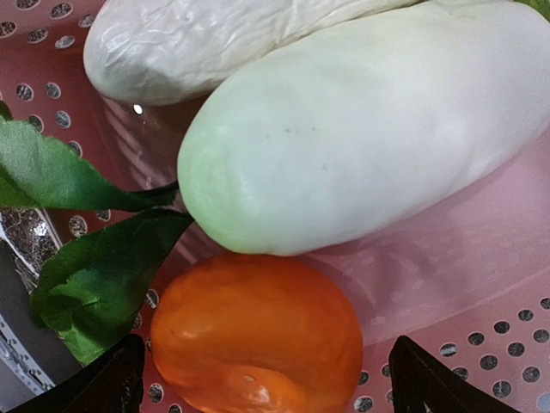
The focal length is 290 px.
Question: Which is further into the scene, pixel [230, 292] or pixel [333, 167]?
Answer: Pixel [230, 292].

Question: Pixel [186, 358] to pixel [27, 65], how far (meters)? No need to be exact.
Answer: 0.11 m.

Question: Is pixel [216, 206] less than 0.1 m from the camera?
Answer: Yep.

Question: How far does pixel [518, 275] lie from the point of view of this shot (meters)? No need to be exact.
Answer: 0.11 m.

Question: Say the depth of pixel [27, 65]. (in meters) No need to be exact.
Answer: 0.07 m.

Question: how far away is pixel [186, 358] from the camera in this shot
(in meters) No need to be exact.
Answer: 0.07 m.

Question: Could you estimate how far pixel [359, 198] is from the camera (meters)? No need to be exact.
Answer: 0.06 m.

